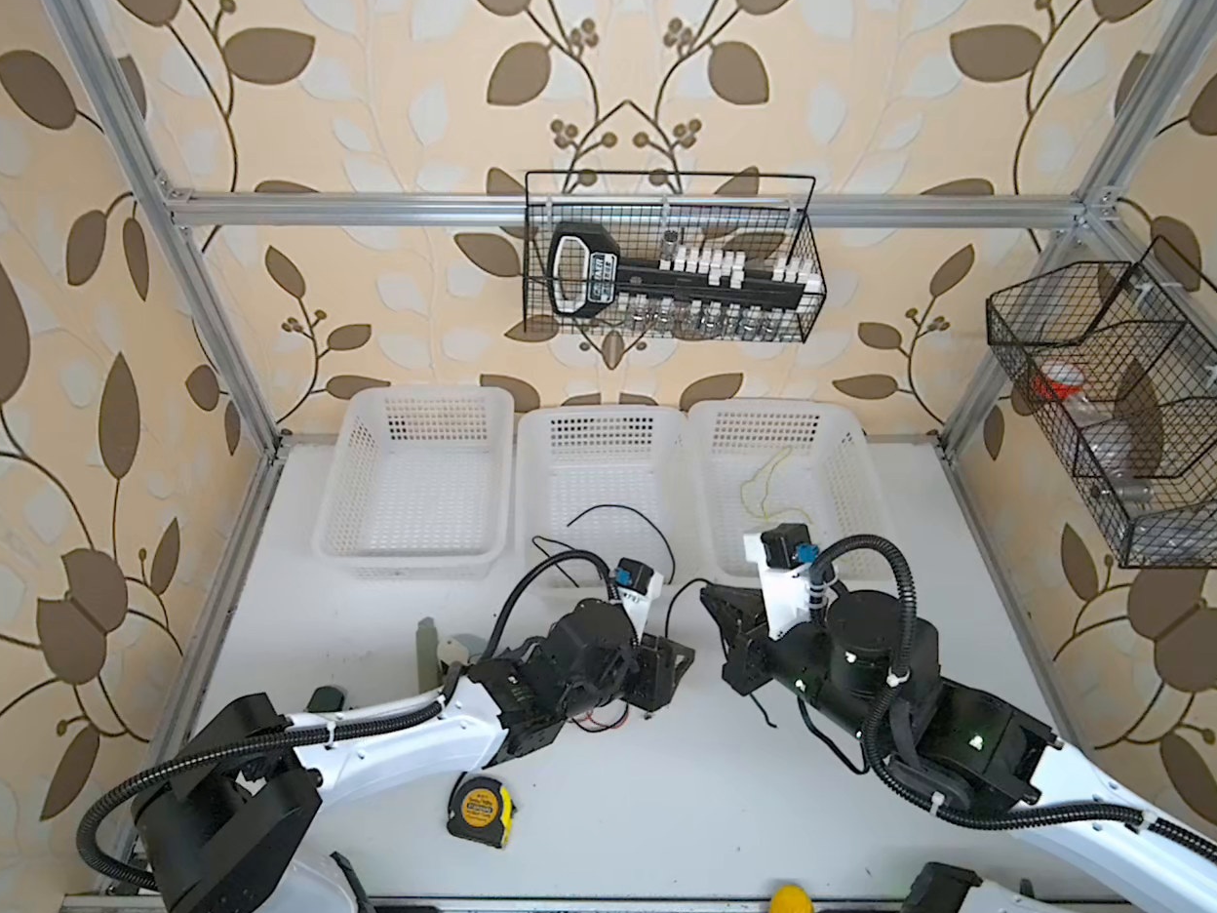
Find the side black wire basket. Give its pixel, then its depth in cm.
(1149, 389), 80.9 cm
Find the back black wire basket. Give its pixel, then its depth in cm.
(608, 256), 83.4 cm
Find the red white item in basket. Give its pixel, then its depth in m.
(1061, 380), 0.815 m
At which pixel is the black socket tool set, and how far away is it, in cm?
(588, 274), 85.6 cm
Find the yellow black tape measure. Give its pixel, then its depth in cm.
(482, 811), 81.3 cm
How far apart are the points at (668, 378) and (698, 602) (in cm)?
56.1
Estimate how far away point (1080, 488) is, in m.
0.757
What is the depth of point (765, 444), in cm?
116.2
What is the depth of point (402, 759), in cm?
50.8
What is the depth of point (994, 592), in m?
1.032
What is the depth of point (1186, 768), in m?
0.797
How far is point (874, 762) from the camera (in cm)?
51.4
